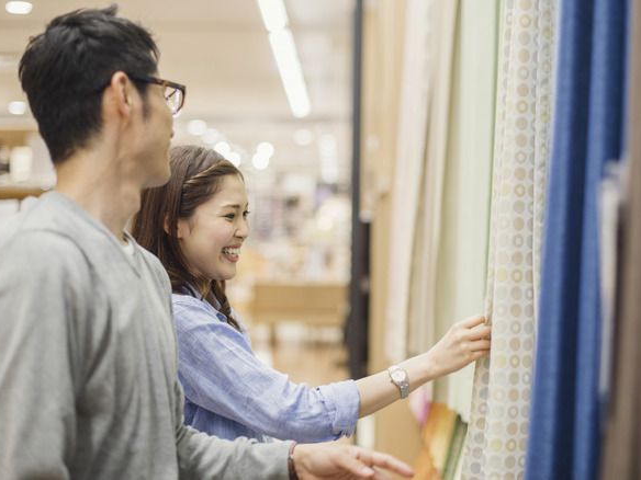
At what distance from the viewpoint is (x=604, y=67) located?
992 mm

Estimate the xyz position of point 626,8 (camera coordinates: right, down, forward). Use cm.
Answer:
(47, -35, 101)

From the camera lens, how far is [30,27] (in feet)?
5.94

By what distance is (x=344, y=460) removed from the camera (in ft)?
3.98

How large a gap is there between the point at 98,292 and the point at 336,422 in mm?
634

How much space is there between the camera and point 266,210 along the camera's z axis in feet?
51.3

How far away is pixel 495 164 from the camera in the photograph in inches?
54.3

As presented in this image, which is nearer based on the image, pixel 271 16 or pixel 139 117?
pixel 139 117

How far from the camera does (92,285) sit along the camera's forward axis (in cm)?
102

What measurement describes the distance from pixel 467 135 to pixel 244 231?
0.73 meters

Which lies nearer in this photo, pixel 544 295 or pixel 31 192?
pixel 544 295

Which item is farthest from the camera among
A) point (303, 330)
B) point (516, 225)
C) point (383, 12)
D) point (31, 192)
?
point (303, 330)

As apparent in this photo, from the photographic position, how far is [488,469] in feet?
4.26

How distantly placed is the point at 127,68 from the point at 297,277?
9.22m

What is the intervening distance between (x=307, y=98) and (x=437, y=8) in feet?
31.0

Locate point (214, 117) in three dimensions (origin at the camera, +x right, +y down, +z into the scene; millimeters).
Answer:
(-2110, -2448, 13693)

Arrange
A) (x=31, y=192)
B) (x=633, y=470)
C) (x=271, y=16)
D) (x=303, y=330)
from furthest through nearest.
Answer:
1. (x=303, y=330)
2. (x=271, y=16)
3. (x=31, y=192)
4. (x=633, y=470)

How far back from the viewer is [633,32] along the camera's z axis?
2.77 ft

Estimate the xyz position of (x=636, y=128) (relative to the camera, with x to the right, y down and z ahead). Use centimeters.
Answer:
(40, -14, 83)

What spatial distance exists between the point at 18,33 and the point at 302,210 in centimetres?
1344

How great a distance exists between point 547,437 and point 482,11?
1.15 meters

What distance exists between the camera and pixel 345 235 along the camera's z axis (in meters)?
11.3

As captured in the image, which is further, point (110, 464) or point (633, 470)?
point (110, 464)
